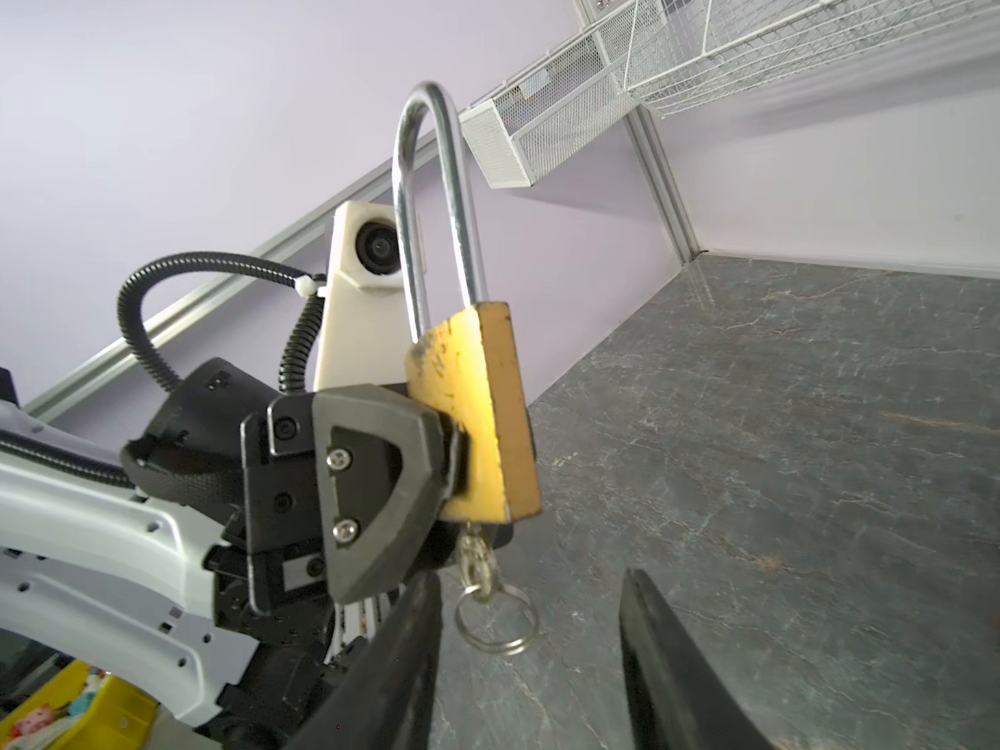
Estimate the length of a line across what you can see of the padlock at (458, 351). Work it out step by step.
Actual span: about 11.1 cm
Endpoints: (411, 93), (489, 522)
Apparent span = sqrt((489 - 411)^2 + (522 - 93)^2) = 436 px
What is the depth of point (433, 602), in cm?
8.1
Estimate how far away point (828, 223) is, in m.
0.585
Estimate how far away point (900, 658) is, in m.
0.270
